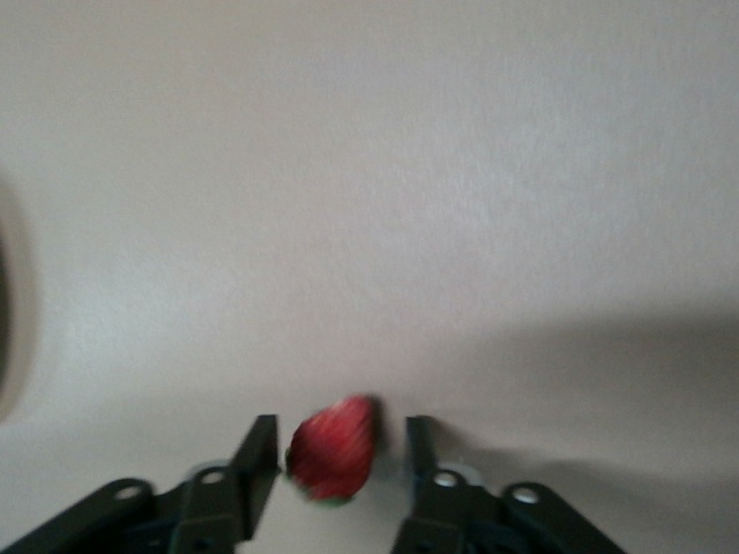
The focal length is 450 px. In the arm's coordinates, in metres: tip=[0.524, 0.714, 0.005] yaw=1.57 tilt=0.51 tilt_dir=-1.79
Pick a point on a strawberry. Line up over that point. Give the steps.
Strawberry: at (331, 447)
Going straight down, the gripper lands at: (343, 441)
Error right in the picture ≈ 0.005 m (as if seen from straight overhead; perspective puts the point's pixel left of the landing spot)
Error up in the picture ≈ 0.004 m
Picture right, in the arm's axes = (cos(yaw), sin(yaw)) = (cos(1.57), sin(1.57)) = (0.001, 1.000)
Picture up, in the arm's axes = (-sin(yaw), cos(yaw)) = (-1.000, 0.001)
Move = error right · picture right + error up · picture up = 0.005 · (0.001, 1.000) + 0.004 · (-1.000, 0.001) = (-0.004, 0.005) m
New position = tip + move = (0.524, 0.714) + (-0.004, 0.005) = (0.520, 0.719) m
Length of the move = √((-0.004)² + 0.005²) = 0.006 m
Lined up before moving (within 0.02 m)? 0.006 < 0.02, so yes
